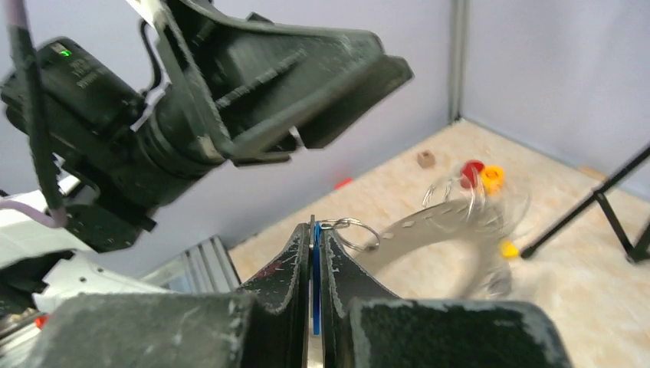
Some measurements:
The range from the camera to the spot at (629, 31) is 54.3 cm.
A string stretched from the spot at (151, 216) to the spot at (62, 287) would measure 22.9 cm.
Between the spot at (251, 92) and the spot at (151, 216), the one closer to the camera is the spot at (251, 92).
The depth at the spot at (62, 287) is 37.9 cm.
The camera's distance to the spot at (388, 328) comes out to 3.2 cm.
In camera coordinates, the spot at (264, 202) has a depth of 78.5 cm.
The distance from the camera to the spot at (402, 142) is 91.9 cm.
